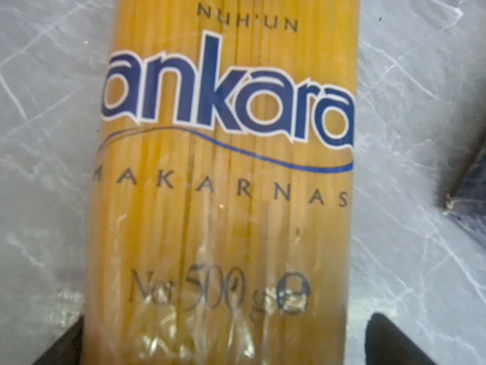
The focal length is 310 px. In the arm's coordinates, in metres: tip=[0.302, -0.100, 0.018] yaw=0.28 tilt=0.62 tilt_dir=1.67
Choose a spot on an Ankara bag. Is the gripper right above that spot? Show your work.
Ankara bag: pixel (229, 172)
Where the gripper would land: (231, 335)
Gap right in the picture ≈ -0.003 m
Gap up in the picture ≈ 0.044 m
Picture right, in the arm's axes = (cos(yaw), sin(yaw)) = (cos(0.28), sin(0.28)) = (0.961, 0.276)
Picture up, in the arm's axes = (-sin(yaw), cos(yaw)) = (-0.276, 0.961)
Move = gap right · picture right + gap up · picture up = -0.003 · (0.961, 0.276) + 0.044 · (-0.276, 0.961) = (-0.015, 0.041) m
Goal = tip + move = (0.302, -0.100) + (-0.015, 0.041) = (0.287, -0.059) m
Distance to move = √((-0.015)² + 0.041²) = 0.044 m
Lined up (within 0.02 m)? 0.044 ≥ 0.02, so no
